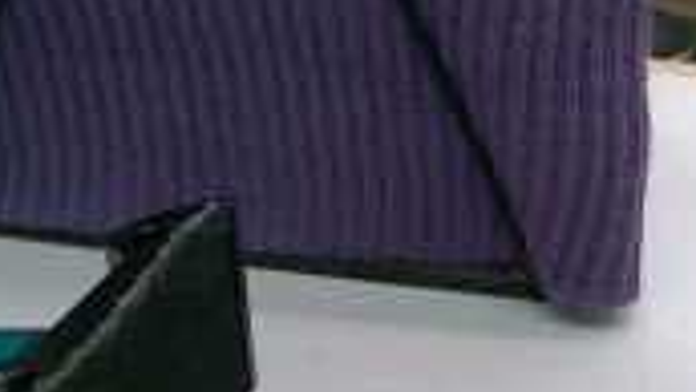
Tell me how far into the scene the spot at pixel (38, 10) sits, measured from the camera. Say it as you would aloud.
Twenty-five centimetres.
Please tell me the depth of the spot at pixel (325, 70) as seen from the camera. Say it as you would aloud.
Twenty-four centimetres.
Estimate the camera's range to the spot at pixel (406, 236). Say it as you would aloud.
Twenty-six centimetres.
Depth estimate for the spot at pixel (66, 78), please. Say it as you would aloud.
Twenty-six centimetres.
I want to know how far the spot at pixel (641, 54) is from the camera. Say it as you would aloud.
Twenty-one centimetres.
